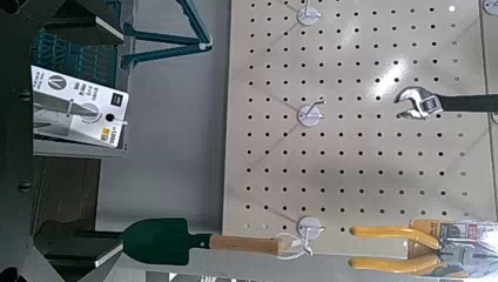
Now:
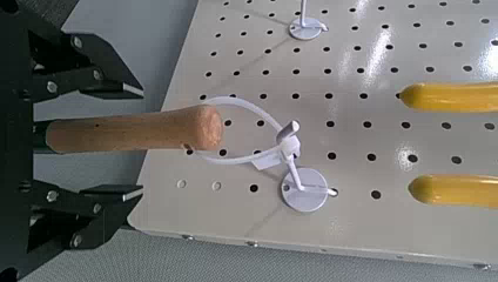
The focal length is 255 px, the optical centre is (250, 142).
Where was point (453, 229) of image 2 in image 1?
[374, 244]
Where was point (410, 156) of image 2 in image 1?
[361, 209]
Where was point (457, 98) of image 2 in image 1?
[367, 234]
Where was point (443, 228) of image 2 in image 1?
[369, 244]
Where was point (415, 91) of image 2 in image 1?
[354, 230]
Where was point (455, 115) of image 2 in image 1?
[387, 185]
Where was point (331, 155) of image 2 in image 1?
[322, 209]
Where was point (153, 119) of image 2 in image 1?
[258, 245]
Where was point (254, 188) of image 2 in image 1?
[284, 227]
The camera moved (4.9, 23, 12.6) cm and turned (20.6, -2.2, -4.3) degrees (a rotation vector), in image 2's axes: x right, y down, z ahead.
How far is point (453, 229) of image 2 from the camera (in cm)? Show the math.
Same point in image 1: (374, 244)
Lens distortion: small
Corrected for the turn = (374, 244) rotated by (-20.6, 2.2, 4.3) degrees = (408, 393)
Parallax in y = 393 - 229 = 164 px
Pixels from centre = 393 - 142 = 251 px
Depth = (focal length × move down - pixels from centre × move ahead) / parallax = (255 × 23 - 251 × 12.6) / 164 = (5865 - 3162.6) / 164 = 2702.4 / 164 = 16.5 cm
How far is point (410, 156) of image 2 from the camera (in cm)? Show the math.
Same point in image 1: (361, 209)
Lens distortion: small
Corrected for the turn = (361, 209) rotated by (-20.6, 2.2, 4.3) degrees = (386, 337)
Parallax in y = 337 - 156 = 181 px
Pixels from centre = 337 - 142 = 195 px
Depth = (focal length × move down - pixels from centre × move ahead) / parallax = (255 × 23 - 195 × 12.6) / 181 = (5865 - 2457) / 181 = 3408 / 181 = 18.8 cm
